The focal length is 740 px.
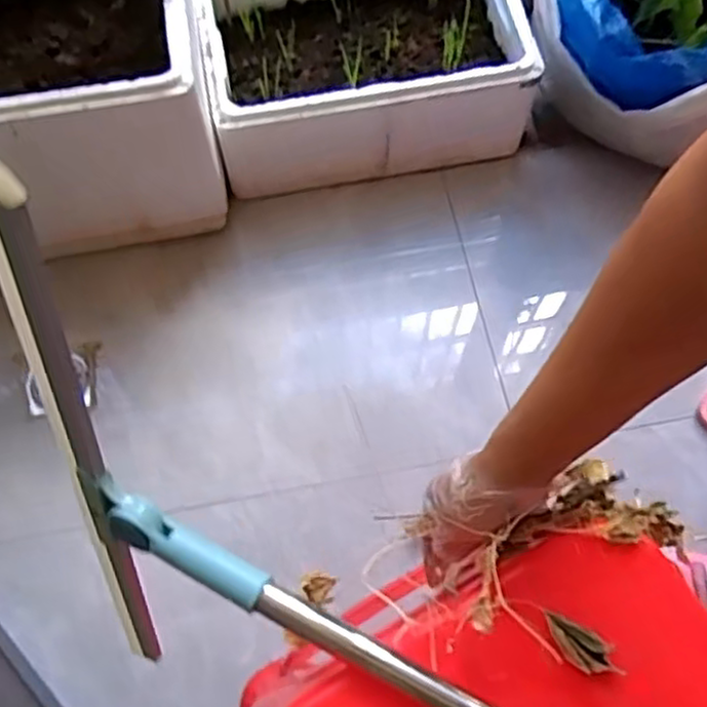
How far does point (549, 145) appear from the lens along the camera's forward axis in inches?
47.92

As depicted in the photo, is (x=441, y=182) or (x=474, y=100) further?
(x=441, y=182)

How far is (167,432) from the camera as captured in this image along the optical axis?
1.074 metres

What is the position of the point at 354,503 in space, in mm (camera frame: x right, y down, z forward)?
(1, 204, 993)

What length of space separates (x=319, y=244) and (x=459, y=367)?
0.940 ft

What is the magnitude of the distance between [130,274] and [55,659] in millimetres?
551

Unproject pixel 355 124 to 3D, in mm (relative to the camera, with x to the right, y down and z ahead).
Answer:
(2, -318, 1061)

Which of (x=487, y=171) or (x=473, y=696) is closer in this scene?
(x=473, y=696)

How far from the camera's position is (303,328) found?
1126 millimetres

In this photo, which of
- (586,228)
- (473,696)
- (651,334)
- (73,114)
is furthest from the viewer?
(586,228)

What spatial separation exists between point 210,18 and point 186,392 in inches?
21.62

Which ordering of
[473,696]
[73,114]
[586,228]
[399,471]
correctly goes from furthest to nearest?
[586,228] → [399,471] → [73,114] → [473,696]

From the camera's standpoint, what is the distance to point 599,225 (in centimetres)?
115.6

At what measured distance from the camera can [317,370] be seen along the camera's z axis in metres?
1.109

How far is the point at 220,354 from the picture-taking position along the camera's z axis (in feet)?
3.622

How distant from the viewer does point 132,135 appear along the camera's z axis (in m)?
0.928

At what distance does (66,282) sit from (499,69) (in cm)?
69.2

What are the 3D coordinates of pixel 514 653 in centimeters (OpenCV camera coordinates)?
(9.8, 18.4, 44.7)

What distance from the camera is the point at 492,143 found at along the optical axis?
1182mm

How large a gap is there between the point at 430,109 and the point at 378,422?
0.448 meters

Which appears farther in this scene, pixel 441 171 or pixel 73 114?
pixel 441 171

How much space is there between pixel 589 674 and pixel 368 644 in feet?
0.440

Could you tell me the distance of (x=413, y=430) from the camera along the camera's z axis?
1.060 m
